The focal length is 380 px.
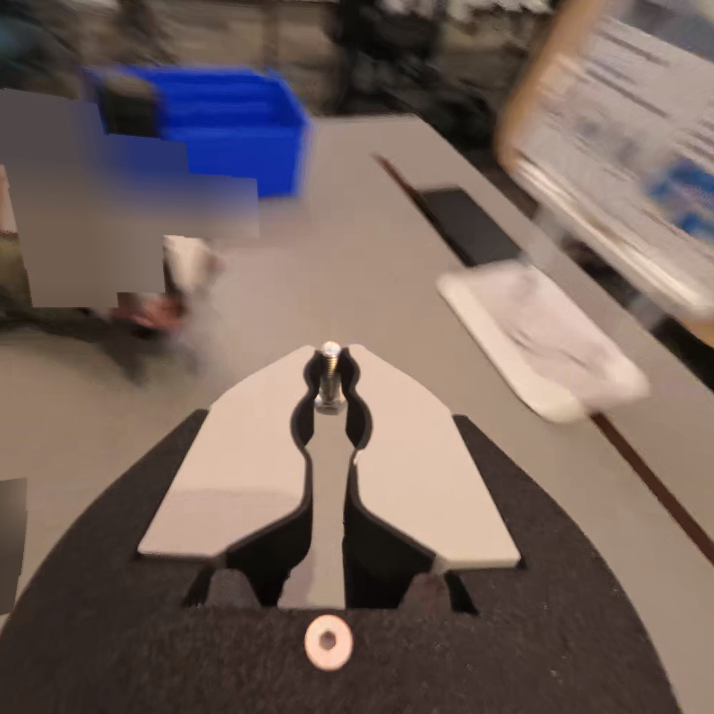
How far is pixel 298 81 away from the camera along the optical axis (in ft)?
9.673

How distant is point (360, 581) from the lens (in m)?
0.290

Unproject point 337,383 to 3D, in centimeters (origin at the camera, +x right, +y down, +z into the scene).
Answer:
(-0.8, 1.0, 13.8)

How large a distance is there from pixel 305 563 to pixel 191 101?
70.3 cm

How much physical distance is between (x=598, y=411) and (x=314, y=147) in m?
0.627

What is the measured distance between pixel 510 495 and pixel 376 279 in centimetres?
46.2

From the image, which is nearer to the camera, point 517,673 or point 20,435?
point 517,673

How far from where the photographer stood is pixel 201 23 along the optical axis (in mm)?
3515

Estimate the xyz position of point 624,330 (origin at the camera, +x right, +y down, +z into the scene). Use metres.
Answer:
(0.346, -0.032, 0.527)

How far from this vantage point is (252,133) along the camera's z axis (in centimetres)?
50.6

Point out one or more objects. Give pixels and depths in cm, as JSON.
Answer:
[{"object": "white tray", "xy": [536, 342], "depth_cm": 47.5}, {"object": "shiny silver bolt", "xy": [329, 379], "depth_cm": 13.7}]

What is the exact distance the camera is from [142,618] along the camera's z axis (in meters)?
0.050

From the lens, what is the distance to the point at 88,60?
2.665 m

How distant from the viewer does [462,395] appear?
420mm

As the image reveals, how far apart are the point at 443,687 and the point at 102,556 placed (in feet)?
0.177

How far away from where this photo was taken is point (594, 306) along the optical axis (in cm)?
54.9

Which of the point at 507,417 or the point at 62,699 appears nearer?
the point at 62,699
